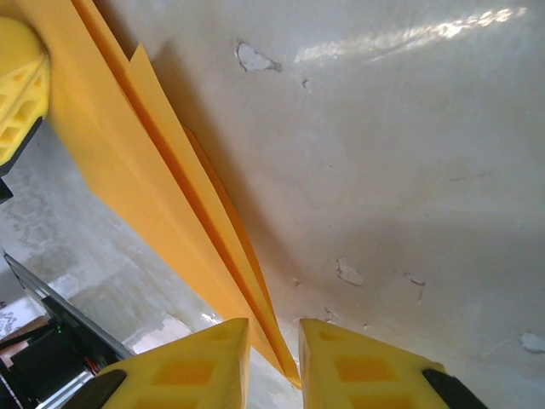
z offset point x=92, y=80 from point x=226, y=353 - 42 millimeters
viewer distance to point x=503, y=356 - 66 millimeters
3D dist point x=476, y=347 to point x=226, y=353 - 52 millimeters
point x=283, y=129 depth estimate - 76 millimeters
